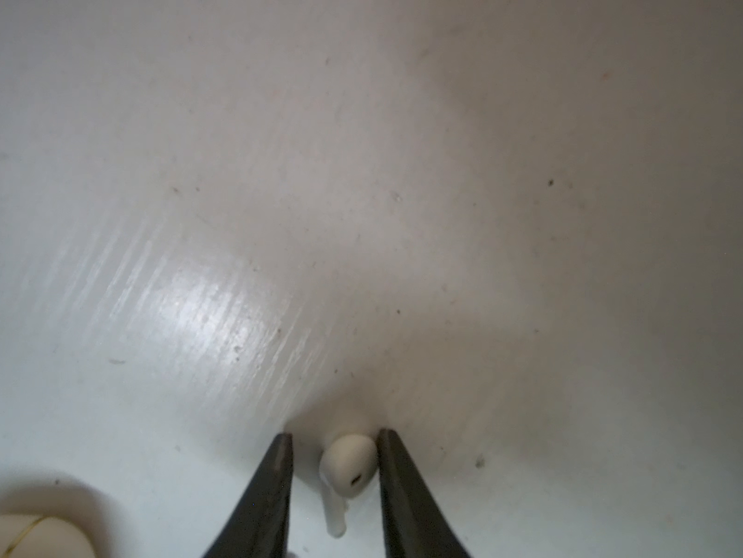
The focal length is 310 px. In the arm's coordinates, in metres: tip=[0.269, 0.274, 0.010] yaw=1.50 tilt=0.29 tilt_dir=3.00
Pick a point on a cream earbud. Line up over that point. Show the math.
Cream earbud: at (349, 464)
Where the gripper would land: (332, 449)
Gap right in the image ~ 0.004 m
Gap up in the image ~ -0.003 m
Image right, in the arm's axes = (cos(yaw), sin(yaw)) = (cos(1.50), sin(1.50)) = (0.071, 0.997)
Image up, in the arm's axes = (-sin(yaw), cos(yaw)) = (-0.997, 0.071)
Move = gap right * image right + gap up * image up = 0.004 * (0.071, 0.997) + (-0.003) * (-0.997, 0.071) = (0.003, 0.004) m
Target = tip + move = (0.269, 0.274) + (0.003, 0.004) = (0.272, 0.278) m
Distance to move = sqrt(0.003**2 + 0.004**2) = 0.005 m
Lined up before the move (within 0.02 m)? 0.005 < 0.02, so yes
